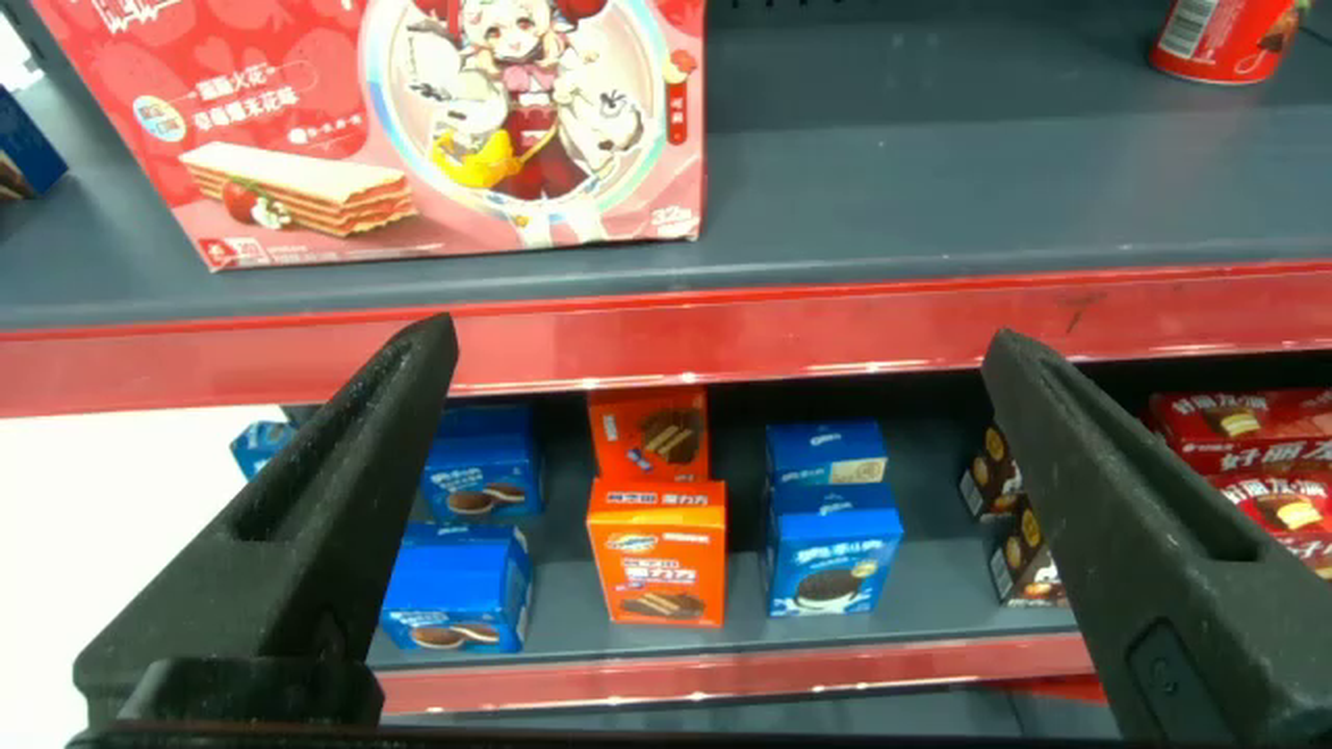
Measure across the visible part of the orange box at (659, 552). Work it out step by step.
Actual size ≈ 10.0 cm
Opposite edges: (593, 551), (724, 554)
Size in the image = √((724 - 593)² + (554 - 551)²) = 131 px
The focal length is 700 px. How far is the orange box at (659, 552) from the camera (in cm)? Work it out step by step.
Distance from the camera = focal length · actual size / size in the image = 700 · 10.0 / 131 = 53.4 cm
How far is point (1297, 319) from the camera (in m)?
0.31
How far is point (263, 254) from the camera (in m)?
0.31
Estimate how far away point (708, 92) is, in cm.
42.0
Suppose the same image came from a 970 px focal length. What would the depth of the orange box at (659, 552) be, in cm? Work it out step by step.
Distance from the camera = focal length · actual size / size in the image = 970 · 10.0 / 131 = 74.0 cm
